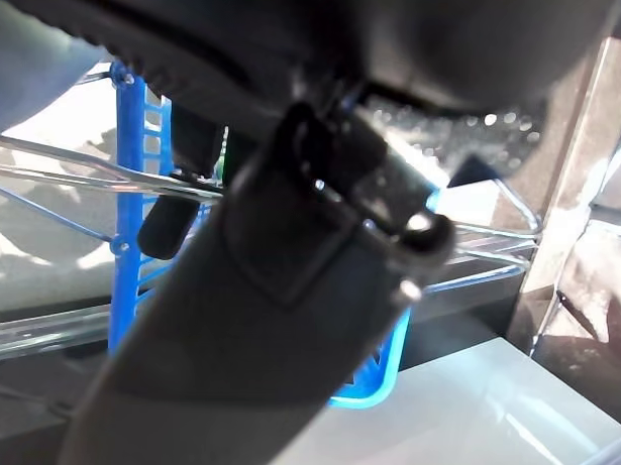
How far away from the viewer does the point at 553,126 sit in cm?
71.1

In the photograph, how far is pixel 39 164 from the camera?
443mm

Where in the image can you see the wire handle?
(88, 180)

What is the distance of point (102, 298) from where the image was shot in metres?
0.533

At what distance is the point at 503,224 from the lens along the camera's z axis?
852mm

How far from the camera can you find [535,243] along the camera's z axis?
30.22 inches
